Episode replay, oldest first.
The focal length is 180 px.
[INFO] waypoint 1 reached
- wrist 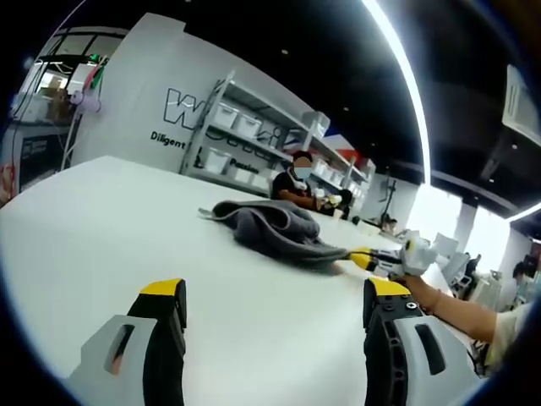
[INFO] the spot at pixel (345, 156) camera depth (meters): 4.54
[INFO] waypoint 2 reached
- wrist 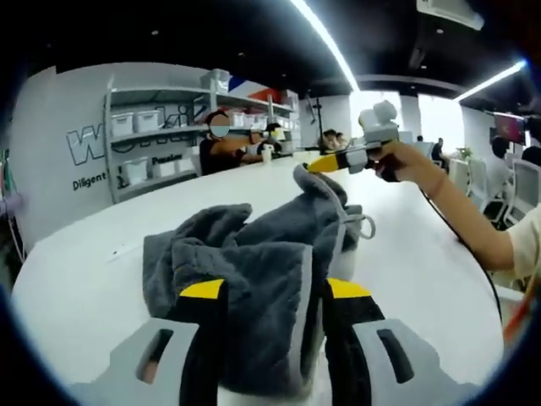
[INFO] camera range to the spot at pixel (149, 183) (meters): 1.62
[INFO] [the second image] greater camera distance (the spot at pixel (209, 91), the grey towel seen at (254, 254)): spot at pixel (209, 91)
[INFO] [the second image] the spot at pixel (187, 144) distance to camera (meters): 2.59
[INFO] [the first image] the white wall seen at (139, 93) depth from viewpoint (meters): 1.48
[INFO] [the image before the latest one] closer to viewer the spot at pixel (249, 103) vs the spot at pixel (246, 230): spot at pixel (246, 230)
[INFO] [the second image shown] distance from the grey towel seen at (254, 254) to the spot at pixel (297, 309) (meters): 0.07
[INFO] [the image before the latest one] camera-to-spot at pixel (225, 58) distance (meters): 2.02
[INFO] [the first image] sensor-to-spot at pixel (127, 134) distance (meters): 1.61
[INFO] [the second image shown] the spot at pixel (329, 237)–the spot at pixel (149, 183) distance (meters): 2.04
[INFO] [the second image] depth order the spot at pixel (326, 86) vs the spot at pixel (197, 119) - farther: spot at pixel (326, 86)
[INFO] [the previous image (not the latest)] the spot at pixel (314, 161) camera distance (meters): 3.10
